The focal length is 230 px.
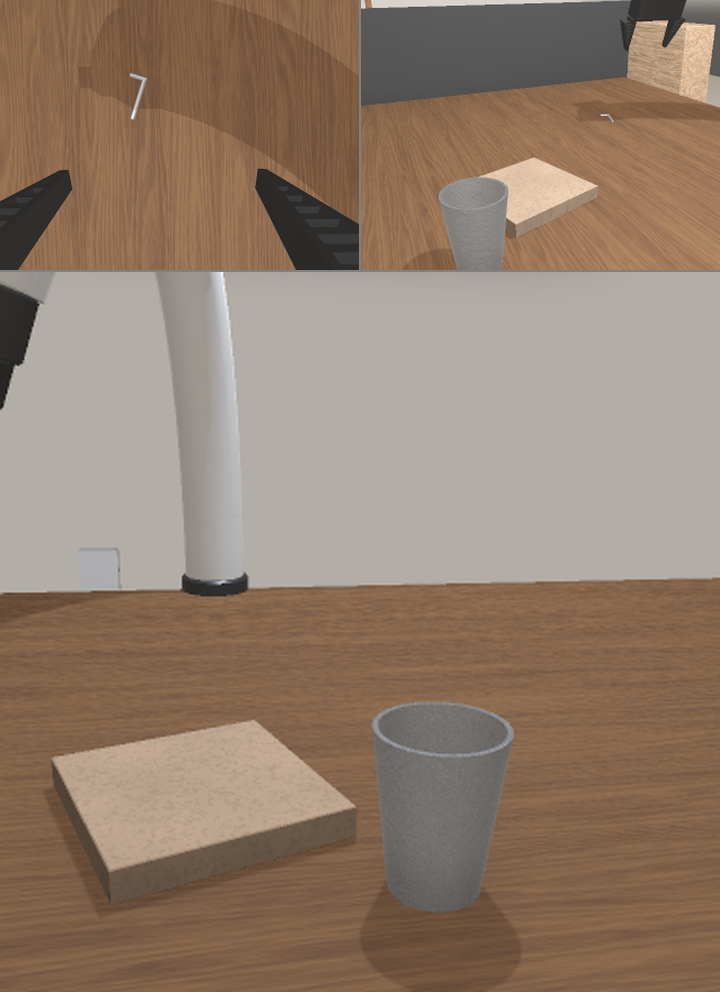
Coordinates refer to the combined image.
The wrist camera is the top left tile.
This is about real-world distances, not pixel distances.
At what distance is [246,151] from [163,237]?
15.2 cm

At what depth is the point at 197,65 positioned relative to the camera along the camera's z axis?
0.931 feet

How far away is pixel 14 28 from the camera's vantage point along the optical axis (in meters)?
0.280

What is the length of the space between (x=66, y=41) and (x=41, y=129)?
114 mm

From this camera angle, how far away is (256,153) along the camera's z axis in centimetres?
28.7

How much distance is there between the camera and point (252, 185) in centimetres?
28.8

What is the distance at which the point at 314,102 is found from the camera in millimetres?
287

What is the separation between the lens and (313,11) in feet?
0.931

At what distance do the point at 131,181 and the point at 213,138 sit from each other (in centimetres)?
11.7

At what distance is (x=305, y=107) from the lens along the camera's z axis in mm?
287

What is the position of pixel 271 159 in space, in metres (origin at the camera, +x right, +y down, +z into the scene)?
(0.117, 0.031, 0.288)

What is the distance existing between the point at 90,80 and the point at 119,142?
0.084m

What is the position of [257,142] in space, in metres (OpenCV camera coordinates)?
(0.099, 0.009, 0.287)

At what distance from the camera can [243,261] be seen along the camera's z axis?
29.1cm
